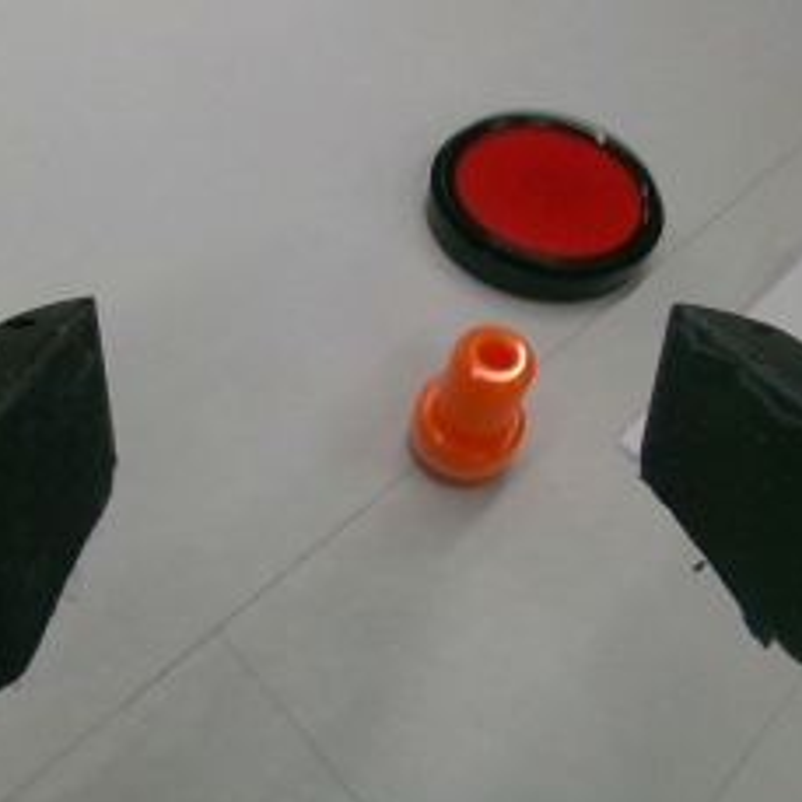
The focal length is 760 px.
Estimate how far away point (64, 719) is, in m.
0.149
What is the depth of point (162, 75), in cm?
25.6
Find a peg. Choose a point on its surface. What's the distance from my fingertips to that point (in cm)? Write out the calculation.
Where the fingertips would meet: pixel (362, 387), depth ~ 10.8 cm
Peg: pixel (474, 404), depth ~ 16.2 cm
Forward = object depth - fingertip depth = 16.2 - 10.8 = 5.4 cm
Right of the fingertips ~ 2.6 cm
Down from the fingertips ~ 0.1 cm
Distance = sqrt(forward**2 + right**2 + down**2) = sqrt(5.4**2 + 2.6**2 + 0.1**2) = 6.0 cm
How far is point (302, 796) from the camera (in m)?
0.145
